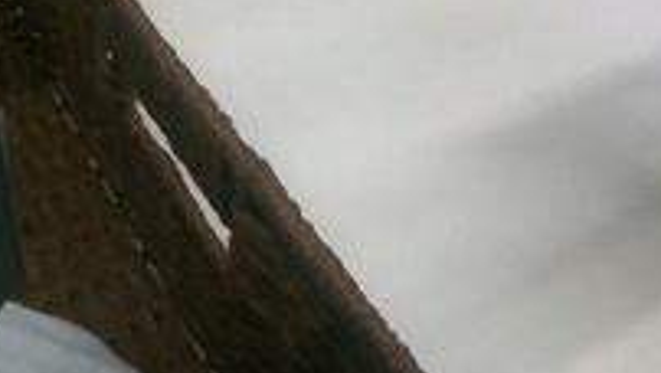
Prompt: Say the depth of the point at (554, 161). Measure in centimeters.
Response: 35.9 cm, roughly.

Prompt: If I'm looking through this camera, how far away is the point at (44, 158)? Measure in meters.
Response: 0.317 m, roughly.

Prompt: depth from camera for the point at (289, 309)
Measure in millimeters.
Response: That's 175 mm.

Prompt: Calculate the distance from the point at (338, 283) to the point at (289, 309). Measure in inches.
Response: It comes to 1.1 in.

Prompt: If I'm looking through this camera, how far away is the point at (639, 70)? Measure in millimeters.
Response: Around 420 mm.

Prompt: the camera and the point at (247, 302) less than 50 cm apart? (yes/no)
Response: Yes.

